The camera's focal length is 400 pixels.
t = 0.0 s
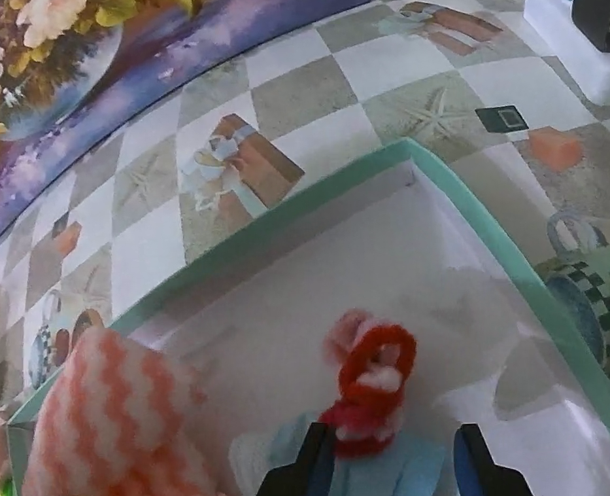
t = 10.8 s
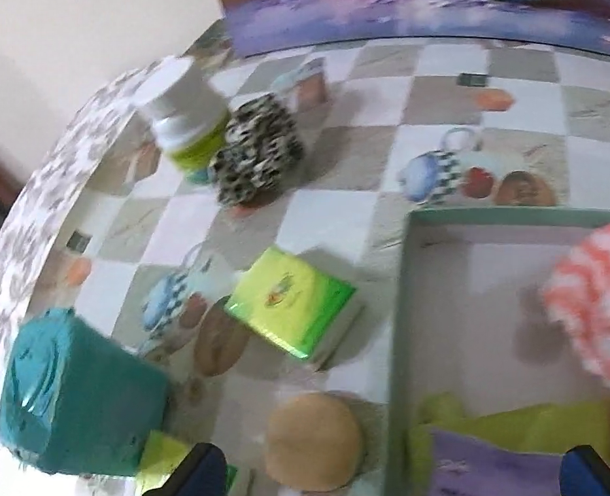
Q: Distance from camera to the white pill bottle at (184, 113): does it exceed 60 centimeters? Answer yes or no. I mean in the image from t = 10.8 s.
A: no
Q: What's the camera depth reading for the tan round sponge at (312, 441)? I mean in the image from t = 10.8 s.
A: 17.4 centimeters
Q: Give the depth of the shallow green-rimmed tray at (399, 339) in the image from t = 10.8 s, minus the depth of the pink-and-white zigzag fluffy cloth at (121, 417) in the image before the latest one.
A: 4.3 centimeters
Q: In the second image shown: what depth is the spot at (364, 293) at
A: 22.2 centimeters
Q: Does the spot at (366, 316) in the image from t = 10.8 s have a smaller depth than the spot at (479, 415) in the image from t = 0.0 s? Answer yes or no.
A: no
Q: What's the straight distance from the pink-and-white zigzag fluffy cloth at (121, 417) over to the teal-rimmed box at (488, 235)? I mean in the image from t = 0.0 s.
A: 15.6 centimeters
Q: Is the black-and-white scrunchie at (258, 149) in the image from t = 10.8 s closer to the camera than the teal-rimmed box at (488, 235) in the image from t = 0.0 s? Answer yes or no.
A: no
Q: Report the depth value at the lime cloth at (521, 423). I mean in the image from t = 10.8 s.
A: 13.5 centimeters
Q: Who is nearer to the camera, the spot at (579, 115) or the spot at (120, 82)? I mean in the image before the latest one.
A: the spot at (579, 115)
